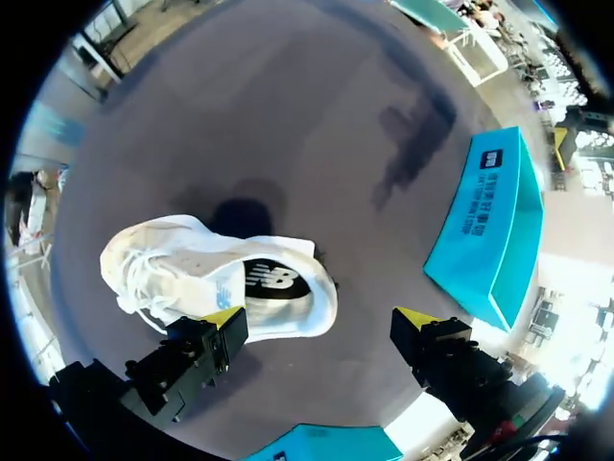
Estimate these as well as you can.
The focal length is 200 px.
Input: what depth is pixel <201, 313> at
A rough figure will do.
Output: 0.15 metres
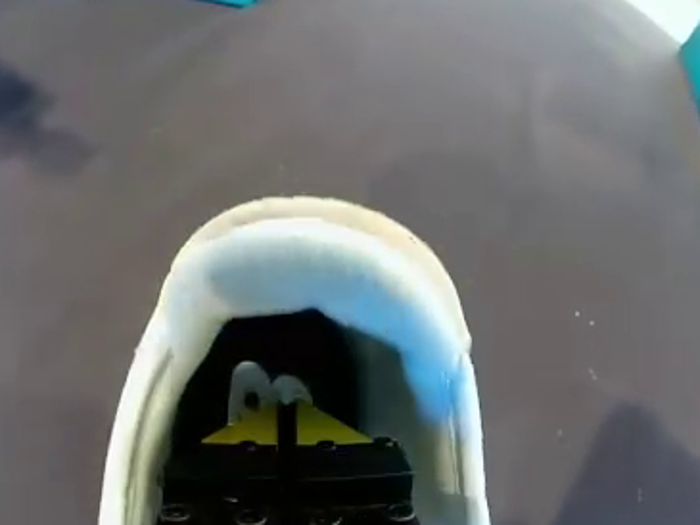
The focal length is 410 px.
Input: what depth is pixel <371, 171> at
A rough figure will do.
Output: 0.19 metres
